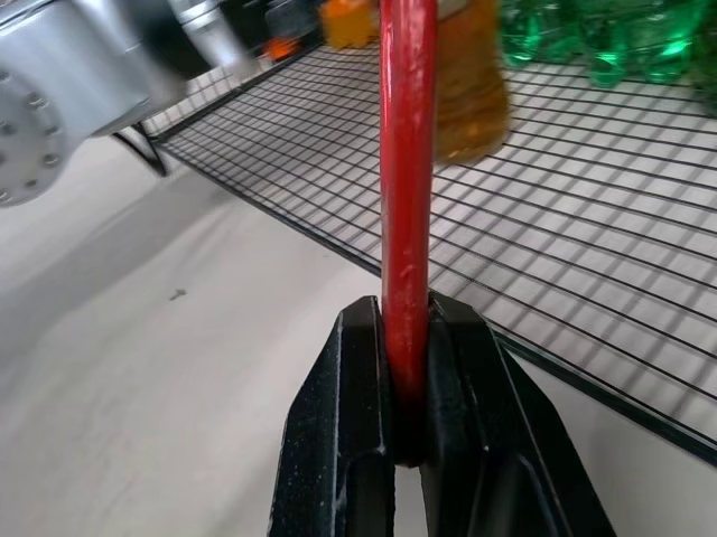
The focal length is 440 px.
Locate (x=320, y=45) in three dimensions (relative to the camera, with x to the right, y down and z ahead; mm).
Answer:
(-32, -216, 422)

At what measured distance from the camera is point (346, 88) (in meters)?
0.330

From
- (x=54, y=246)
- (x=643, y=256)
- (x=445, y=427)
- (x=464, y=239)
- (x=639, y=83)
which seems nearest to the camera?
(x=445, y=427)

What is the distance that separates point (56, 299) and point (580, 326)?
26.7cm

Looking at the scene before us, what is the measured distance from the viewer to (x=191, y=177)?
0.311 metres

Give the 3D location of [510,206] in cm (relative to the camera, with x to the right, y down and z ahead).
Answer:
(6.8, -2.7, 19.1)

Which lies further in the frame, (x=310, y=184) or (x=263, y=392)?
(x=310, y=184)

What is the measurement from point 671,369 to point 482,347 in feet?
0.288

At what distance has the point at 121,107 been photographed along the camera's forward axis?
191 millimetres

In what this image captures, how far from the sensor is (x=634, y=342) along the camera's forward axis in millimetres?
132

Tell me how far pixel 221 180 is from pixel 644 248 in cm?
24.0

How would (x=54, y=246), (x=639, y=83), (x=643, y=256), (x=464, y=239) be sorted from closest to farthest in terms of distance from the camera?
(x=643, y=256) < (x=464, y=239) < (x=639, y=83) < (x=54, y=246)

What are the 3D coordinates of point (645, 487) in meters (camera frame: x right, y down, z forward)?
(0.069, 0.052, 0.104)

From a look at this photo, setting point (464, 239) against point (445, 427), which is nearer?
point (445, 427)

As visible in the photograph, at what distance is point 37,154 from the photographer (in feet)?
0.594

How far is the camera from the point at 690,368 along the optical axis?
0.401ft

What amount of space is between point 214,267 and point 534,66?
231 millimetres

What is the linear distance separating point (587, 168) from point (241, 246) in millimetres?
169

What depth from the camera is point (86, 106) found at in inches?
7.25

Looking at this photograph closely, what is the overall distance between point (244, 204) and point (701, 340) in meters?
0.221

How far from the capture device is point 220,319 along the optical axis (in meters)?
0.197

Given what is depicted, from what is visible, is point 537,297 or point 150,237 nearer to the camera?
point 537,297

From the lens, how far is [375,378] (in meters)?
0.066
